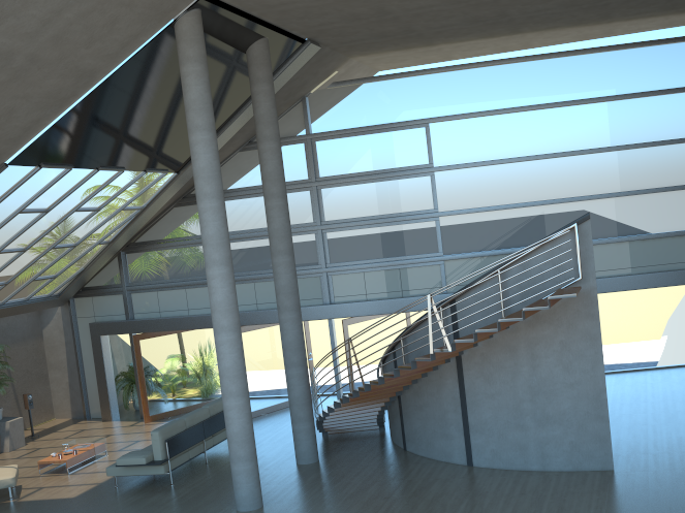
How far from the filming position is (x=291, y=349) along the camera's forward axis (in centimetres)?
1500

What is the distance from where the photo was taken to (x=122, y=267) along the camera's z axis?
20.9 m

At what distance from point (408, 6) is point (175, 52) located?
3697 millimetres

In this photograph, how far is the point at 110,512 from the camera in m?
13.7

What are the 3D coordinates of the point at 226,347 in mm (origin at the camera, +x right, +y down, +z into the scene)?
(-1591, 1260, 12785)

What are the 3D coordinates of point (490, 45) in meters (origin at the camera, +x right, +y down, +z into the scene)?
(2.99, -4.26, 18.53)

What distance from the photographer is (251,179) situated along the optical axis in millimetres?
19421

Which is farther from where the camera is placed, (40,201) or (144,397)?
(144,397)

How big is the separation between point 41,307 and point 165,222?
11.3 ft

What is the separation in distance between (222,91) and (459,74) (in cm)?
489

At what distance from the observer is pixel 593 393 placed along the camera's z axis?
493 inches

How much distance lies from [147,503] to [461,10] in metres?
9.25

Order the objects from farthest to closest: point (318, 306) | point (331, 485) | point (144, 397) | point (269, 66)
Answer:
1. point (144, 397)
2. point (318, 306)
3. point (269, 66)
4. point (331, 485)

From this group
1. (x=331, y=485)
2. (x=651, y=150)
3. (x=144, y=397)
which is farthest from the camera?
(x=144, y=397)

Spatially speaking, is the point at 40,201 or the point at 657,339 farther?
the point at 657,339

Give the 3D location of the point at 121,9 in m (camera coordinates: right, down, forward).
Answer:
(-2.71, -3.04, 11.71)

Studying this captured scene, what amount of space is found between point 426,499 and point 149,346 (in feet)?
32.8

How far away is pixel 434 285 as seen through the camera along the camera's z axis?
60.3 ft

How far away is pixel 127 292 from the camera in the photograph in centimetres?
2097

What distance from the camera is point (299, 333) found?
15039mm

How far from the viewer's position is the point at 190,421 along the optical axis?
1570cm

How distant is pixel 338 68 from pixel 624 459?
31.7ft
